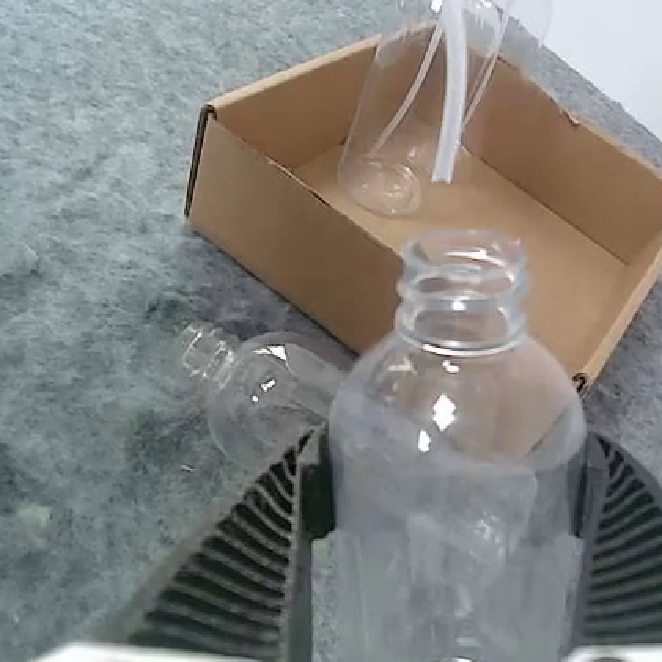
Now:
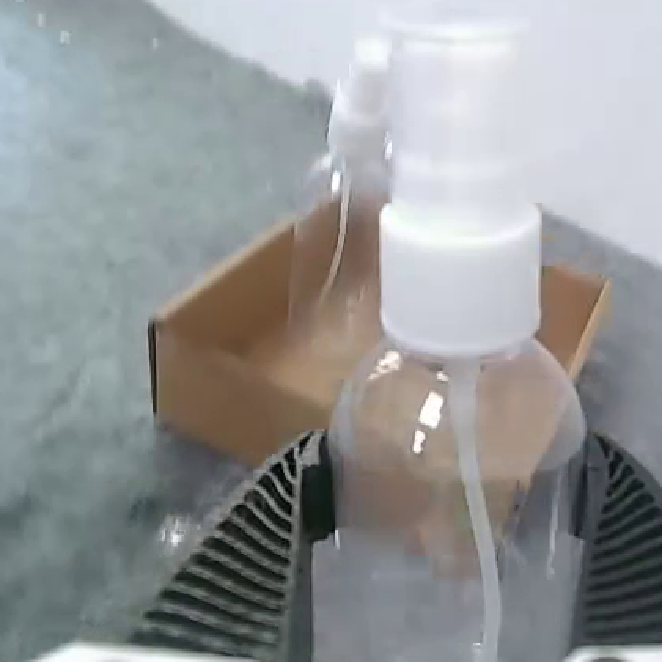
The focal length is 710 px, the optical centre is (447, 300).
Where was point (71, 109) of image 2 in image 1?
out of view
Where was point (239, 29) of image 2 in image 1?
out of view
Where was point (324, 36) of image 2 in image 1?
out of view
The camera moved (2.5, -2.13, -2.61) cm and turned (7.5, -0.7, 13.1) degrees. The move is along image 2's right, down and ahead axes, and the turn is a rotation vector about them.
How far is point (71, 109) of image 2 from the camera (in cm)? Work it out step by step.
Same point in image 1: out of view, so can't triangulate
Depth by eye ≈ 49.6 cm
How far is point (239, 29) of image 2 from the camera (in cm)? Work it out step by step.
Same point in image 1: out of view, so can't triangulate
Depth by eye ≈ 63.3 cm
